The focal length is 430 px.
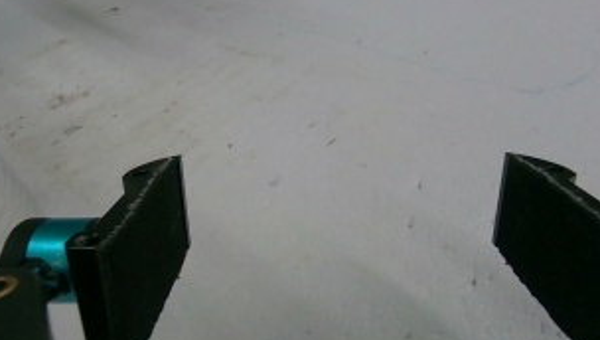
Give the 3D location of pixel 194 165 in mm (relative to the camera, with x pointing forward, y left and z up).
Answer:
(178, 44, 2)

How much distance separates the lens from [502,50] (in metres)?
0.221

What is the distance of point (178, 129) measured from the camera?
0.647 ft

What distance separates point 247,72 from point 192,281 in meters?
0.126

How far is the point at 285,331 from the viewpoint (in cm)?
12.4

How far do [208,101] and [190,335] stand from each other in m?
0.119

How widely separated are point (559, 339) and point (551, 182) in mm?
58

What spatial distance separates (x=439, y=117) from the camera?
18.6cm

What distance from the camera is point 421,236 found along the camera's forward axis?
0.470 ft

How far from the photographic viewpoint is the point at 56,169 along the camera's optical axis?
0.606 ft

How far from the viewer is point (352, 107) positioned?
0.197m

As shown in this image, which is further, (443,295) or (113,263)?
(443,295)

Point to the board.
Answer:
[56,103]

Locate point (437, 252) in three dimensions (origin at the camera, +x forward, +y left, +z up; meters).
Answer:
(0.138, -0.044, -0.026)

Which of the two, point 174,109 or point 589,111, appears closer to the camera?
point 589,111

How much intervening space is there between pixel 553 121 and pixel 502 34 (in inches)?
3.00

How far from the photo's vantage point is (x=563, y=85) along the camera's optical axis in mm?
194
